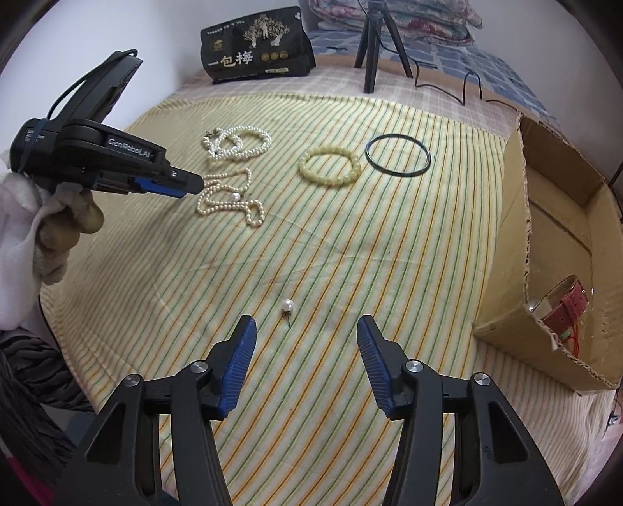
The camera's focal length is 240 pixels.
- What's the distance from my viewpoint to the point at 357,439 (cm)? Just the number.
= 11.5
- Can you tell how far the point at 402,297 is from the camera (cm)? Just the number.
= 15.3
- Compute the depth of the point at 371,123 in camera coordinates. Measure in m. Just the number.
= 0.247
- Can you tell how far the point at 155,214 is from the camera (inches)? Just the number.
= 8.9
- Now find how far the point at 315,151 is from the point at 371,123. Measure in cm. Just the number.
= 8.7
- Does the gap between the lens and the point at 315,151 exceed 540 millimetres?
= No.
